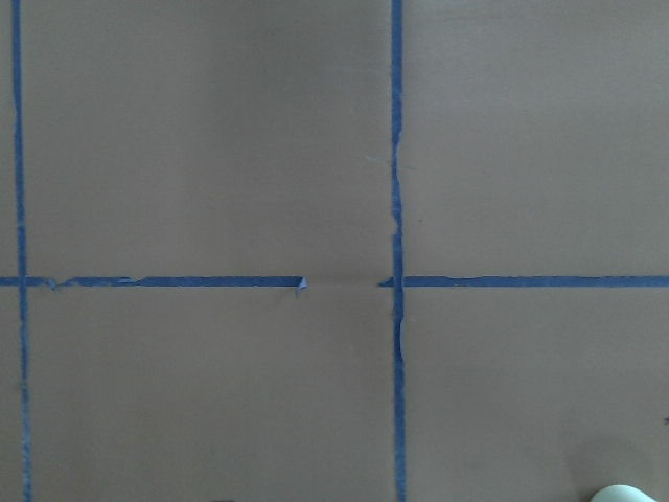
How far from the camera would you say the spot at pixel (96, 91) is? Tell me briefly.
I'd estimate 0.500 meters.
Let me know whether the spot at pixel (257, 404) is farther from the camera than 0.8 meters. (Y/N)
N
Let me know the depth of the spot at pixel (557, 131). Tell me briefly.
About 0.439 meters from the camera.
Estimate how far from the lens the spot at pixel (362, 235) is. Tell me briefly.
About 0.463 meters.
Estimate depth: the spot at pixel (631, 459). Tell me briefly.
Looks like 0.431 meters.
Tell me the distance from the camera to the spot at pixel (402, 423). Tell me briefly.
Somewhere near 0.458 meters.
Tell me how far it is between the spot at pixel (362, 235) and the spot at pixel (613, 340). Tell me briefly.
They're about 0.245 meters apart.
Quick one: depth of the spot at pixel (613, 340)? Tell me briefly.
0.433 meters.
